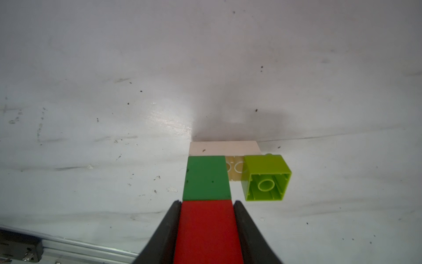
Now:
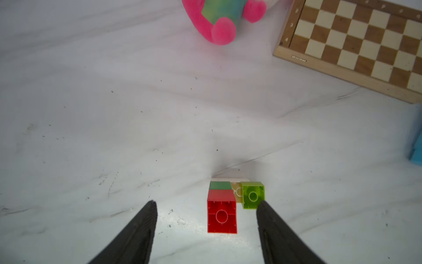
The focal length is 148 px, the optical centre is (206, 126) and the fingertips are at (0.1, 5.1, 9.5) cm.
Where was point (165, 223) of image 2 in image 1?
[148, 188]
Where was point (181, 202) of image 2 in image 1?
[175, 170]
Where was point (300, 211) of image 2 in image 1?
[327, 199]
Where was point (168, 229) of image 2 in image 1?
[152, 194]
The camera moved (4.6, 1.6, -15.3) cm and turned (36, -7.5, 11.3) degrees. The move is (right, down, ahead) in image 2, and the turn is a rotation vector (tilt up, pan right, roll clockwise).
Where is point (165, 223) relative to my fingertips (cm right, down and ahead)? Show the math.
In image 1: (148, 188)
Lens distortion: small
Corrected for the turn = (148, 188) rotated by (-36, 7.5, -11.3) degrees = (170, 380)
Disparity in y = 380 - 223 = 157 px
Pixels from centre = 380 - 126 = 254 px
Depth = (focal length × move down - pixels from centre × move ahead) / disparity = (148 × 1.6 - 254 × (-15.3)) / 157 = (236.8 - (-3886.2)) / 157 = 4123 / 157 = 26.3 cm
Right of the camera ≈ -7.3 cm
Down from the camera ≈ 16.1 cm
From the fingertips = (right, down, depth) - fingertips = (-7.3, 16.1, 26.3) - (0.1, 5.1, 9.5) = (-7.4, 11.0, 16.8) cm
Would closing now pinch that exact spot? no
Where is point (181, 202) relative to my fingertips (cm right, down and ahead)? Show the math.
In image 1: (175, 170)
Lens distortion: small
Corrected for the turn = (175, 170) rotated by (-36, 7.5, -11.3) degrees = (211, 324)
Disparity in y = 324 - 202 = 122 px
Pixels from centre = 324 - 126 = 198 px
Depth = (focal length × move down - pixels from centre × move ahead) / disparity = (148 × 1.6 - 198 × (-15.3)) / 122 = (236.8 - (-3029.4)) / 122 = 3266.2 / 122 = 26.8 cm
Right of the camera ≈ -4.5 cm
Down from the camera ≈ 12.7 cm
From the fingertips = (right, down, depth) - fingertips = (-4.5, 12.7, 26.8) - (0.1, 5.1, 9.5) = (-4.6, 7.6, 17.3) cm
Would closing now pinch that exact spot? no
